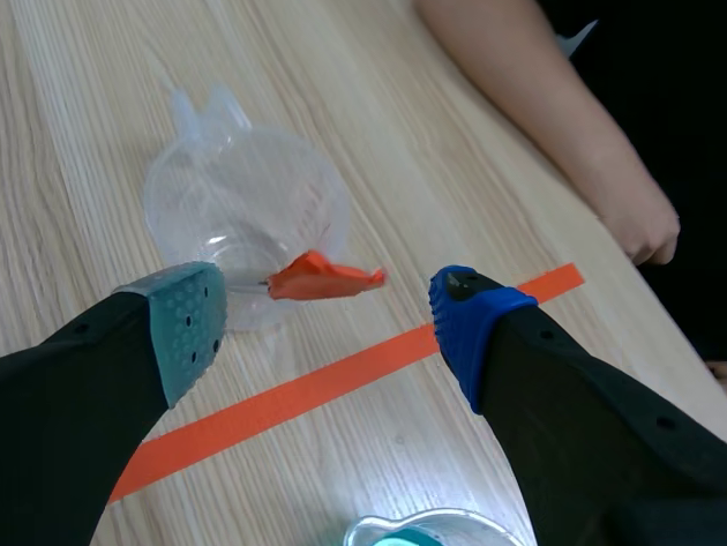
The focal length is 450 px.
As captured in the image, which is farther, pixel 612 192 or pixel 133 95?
pixel 612 192

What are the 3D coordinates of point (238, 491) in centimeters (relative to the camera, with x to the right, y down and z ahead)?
(-6.4, 11.2, 23.1)

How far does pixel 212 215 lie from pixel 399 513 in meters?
0.20

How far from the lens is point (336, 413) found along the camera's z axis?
0.860 feet

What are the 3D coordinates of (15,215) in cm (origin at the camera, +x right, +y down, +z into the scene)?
(-20.0, -3.3, 25.9)

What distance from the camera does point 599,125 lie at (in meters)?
0.39

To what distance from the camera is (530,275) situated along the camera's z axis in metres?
0.35

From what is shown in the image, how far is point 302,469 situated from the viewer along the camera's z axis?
0.24 meters

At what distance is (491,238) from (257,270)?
0.18 meters

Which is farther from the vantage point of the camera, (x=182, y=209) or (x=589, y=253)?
(x=589, y=253)

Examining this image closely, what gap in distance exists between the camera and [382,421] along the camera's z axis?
0.878ft

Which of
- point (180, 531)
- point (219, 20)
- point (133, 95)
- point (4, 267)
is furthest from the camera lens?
point (219, 20)

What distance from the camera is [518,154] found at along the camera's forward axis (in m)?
0.41

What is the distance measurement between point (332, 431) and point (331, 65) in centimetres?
30.3

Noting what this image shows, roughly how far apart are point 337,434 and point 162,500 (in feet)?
0.31

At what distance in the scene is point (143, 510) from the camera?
0.22 metres

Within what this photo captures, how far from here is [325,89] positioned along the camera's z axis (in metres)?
0.38

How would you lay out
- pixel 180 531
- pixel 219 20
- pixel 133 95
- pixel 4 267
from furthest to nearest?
pixel 219 20
pixel 133 95
pixel 4 267
pixel 180 531

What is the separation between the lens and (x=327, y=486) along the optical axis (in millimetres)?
244

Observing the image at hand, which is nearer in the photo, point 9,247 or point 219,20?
point 9,247

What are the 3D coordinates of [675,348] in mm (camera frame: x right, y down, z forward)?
(256, 62, 363)

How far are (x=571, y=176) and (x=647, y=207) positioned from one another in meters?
0.07

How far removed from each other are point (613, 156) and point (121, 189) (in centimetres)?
39.1
